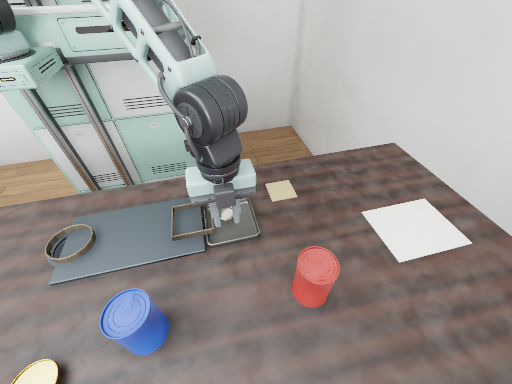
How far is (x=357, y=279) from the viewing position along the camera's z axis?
0.418 m

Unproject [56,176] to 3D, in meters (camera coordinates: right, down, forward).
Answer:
(-1.616, -0.126, 1.869)

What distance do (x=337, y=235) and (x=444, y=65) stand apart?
824mm

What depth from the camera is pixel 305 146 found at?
2130mm

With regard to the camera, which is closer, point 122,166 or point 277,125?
point 122,166

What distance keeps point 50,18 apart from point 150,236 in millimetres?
622

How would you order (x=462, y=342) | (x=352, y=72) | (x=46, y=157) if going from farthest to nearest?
(x=46, y=157) → (x=352, y=72) → (x=462, y=342)

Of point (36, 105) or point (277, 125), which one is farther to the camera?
point (277, 125)

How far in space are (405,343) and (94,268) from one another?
0.540 metres

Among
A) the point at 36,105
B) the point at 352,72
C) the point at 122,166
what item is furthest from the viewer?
the point at 352,72

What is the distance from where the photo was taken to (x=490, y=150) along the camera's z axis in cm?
74.3

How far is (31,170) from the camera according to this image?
1929 millimetres

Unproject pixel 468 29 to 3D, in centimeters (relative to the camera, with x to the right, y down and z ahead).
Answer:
(68.3, -52.3, 74.2)

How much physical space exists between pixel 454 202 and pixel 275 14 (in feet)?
5.979

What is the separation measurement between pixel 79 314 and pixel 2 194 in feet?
6.894

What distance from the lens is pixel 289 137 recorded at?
7.368 ft

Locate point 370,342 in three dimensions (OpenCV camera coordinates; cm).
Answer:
(17.3, 22.7, 34.8)

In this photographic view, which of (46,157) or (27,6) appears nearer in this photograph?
(27,6)

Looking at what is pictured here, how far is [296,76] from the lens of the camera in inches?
81.75

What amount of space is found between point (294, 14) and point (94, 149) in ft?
5.666

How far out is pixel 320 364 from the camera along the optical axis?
32.9 centimetres

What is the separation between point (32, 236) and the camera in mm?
495

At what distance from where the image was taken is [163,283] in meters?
0.417
